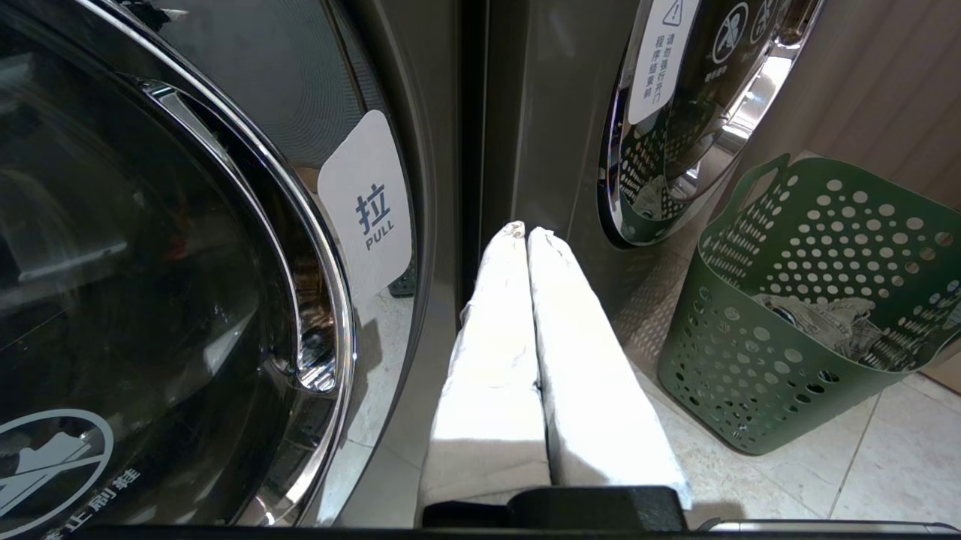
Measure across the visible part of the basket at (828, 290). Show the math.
True size ~ 44.3 cm
Edge pixels: (773, 450), (869, 173)
Size in pixels = sqrt((869 - 773)**2 + (450 - 173)**2) = 293 px
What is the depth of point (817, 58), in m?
0.78
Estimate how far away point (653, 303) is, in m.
0.93
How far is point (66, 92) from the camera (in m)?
0.14
